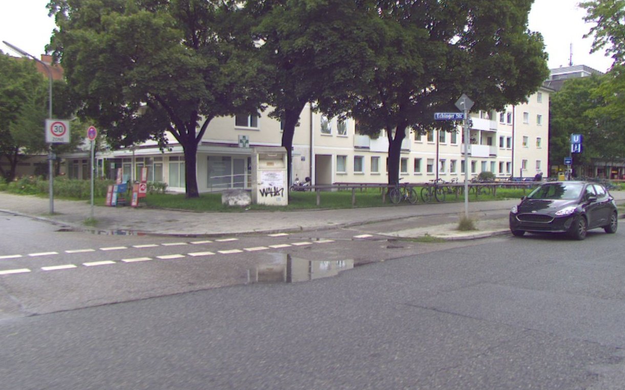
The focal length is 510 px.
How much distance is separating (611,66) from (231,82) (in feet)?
72.8

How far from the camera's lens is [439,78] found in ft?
66.2

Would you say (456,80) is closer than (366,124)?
Yes

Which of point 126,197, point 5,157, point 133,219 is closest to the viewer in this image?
point 133,219

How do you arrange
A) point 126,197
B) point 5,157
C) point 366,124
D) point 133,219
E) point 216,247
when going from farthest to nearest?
point 5,157
point 366,124
point 126,197
point 133,219
point 216,247

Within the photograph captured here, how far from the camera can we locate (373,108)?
86.2ft

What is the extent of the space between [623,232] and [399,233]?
6.29m

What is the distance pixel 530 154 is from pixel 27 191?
58418 mm

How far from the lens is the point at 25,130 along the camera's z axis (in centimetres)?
3618

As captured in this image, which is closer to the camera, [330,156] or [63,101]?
[63,101]

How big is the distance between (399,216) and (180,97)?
8118mm

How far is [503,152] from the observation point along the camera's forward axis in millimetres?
61704

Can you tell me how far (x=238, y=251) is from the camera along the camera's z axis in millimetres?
10501

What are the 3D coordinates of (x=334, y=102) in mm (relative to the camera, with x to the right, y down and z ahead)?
(1236, -5041, 28807)

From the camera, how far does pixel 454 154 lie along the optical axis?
177 feet

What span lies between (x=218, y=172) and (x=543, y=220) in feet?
76.2

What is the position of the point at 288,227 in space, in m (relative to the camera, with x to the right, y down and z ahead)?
(-0.68, 0.85, 14.06)

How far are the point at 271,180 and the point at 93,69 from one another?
7.60 meters

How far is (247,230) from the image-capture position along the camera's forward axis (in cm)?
1375

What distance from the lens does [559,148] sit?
268ft

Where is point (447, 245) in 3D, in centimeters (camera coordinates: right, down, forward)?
(300, 108, 1170)

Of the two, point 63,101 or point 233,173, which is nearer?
point 63,101

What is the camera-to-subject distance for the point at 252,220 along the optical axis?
15.3 m
